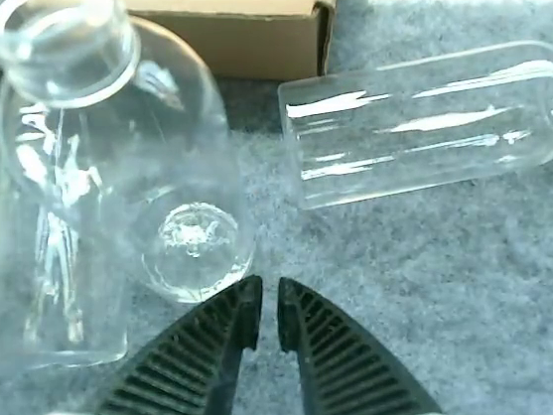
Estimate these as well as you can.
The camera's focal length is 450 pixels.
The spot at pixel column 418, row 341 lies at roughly 14.5 centimeters from the camera.
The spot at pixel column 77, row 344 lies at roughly 15.5 centimeters from the camera.
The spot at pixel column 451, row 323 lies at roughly 14.6 centimeters from the camera.
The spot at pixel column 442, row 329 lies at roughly 14.6 centimeters from the camera.
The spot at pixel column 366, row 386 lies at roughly 8.8 centimeters from the camera.
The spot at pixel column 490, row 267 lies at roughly 15.0 centimeters from the camera.
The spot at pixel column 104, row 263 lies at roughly 16.4 centimeters from the camera.
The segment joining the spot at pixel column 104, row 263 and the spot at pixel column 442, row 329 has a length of 11.9 centimeters.
